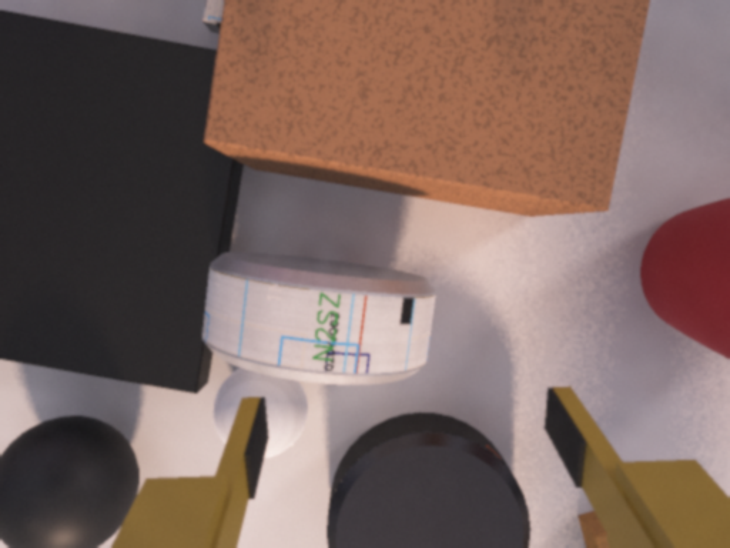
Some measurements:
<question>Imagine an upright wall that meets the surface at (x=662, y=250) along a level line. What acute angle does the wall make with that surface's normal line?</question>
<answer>83 degrees</answer>
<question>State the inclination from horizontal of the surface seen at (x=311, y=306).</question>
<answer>1 degree</answer>
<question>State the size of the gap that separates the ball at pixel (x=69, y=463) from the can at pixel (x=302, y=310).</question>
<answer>2.5 inches</answer>
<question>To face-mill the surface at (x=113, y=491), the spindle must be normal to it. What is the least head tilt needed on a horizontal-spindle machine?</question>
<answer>26 degrees</answer>
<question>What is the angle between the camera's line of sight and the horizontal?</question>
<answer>86 degrees</answer>
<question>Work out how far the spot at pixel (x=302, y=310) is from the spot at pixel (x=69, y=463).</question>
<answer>4.7 inches</answer>
